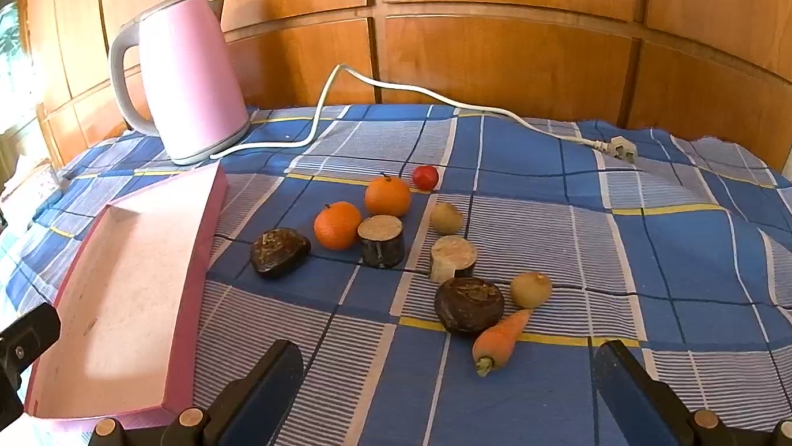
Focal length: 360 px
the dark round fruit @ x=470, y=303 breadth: 0.042 m
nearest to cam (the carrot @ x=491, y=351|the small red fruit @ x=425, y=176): the carrot
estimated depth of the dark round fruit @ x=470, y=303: 0.210 m
